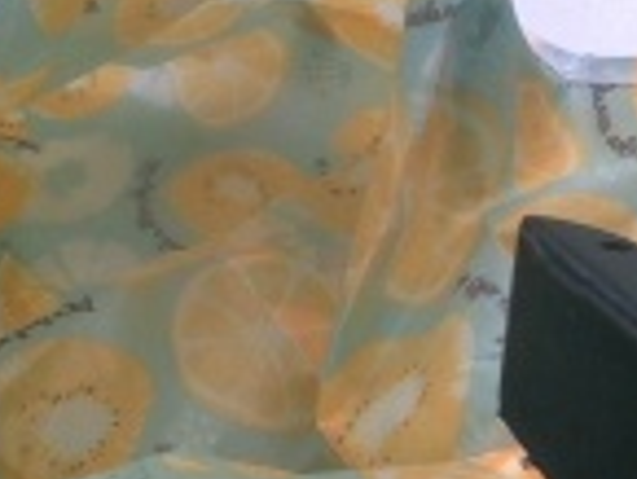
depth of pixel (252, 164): 23 centimetres
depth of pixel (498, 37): 24 centimetres
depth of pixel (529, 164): 24 centimetres
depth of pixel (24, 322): 23 centimetres
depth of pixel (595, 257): 10 centimetres
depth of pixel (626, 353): 8 centimetres
